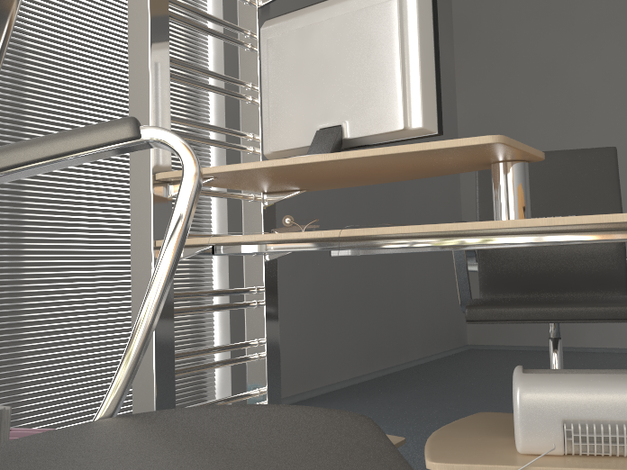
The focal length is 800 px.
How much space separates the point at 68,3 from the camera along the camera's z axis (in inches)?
114

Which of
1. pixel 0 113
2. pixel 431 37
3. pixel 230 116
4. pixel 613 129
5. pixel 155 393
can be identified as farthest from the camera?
pixel 613 129

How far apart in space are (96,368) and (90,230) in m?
0.51

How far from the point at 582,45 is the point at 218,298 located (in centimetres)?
368

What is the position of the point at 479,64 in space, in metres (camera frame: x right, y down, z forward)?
(1.30, -1.34, 6.22)

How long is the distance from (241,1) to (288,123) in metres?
0.57

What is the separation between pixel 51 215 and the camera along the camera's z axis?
9.20 feet

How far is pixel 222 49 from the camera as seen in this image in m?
3.62

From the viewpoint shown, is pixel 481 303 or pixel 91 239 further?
pixel 91 239

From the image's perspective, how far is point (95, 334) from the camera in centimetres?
295

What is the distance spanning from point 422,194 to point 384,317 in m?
1.06

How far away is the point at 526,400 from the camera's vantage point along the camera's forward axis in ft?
5.07

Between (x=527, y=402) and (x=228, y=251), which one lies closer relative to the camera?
(x=527, y=402)

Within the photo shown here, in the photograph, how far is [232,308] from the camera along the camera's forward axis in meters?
2.19

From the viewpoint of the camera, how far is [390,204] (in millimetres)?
5121

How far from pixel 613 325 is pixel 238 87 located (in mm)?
3441

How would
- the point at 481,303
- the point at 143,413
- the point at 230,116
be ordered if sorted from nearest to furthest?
1. the point at 143,413
2. the point at 481,303
3. the point at 230,116

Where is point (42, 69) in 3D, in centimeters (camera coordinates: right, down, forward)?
(-96, -58, 279)

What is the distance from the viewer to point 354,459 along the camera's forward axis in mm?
474

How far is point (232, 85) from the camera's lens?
3.67 m

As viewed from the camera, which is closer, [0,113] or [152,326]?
[152,326]

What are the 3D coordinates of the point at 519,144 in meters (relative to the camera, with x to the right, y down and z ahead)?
(0.40, -0.18, 1.56)

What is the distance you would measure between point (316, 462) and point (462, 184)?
5.96 m
